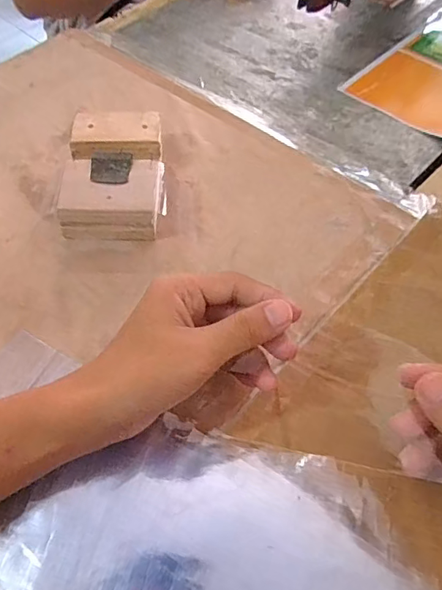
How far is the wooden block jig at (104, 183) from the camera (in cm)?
41.5
